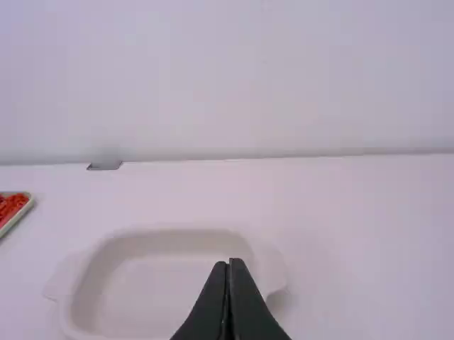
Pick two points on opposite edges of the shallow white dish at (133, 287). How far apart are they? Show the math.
Real size ≈ 23.8 cm
Edge pixels: (45, 294), (284, 272)
Apparent size = sqrt((284 - 45)^2 + (294 - 272)^2) = 240 px
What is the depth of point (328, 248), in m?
0.36
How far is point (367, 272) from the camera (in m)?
0.33
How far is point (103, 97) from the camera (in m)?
0.54
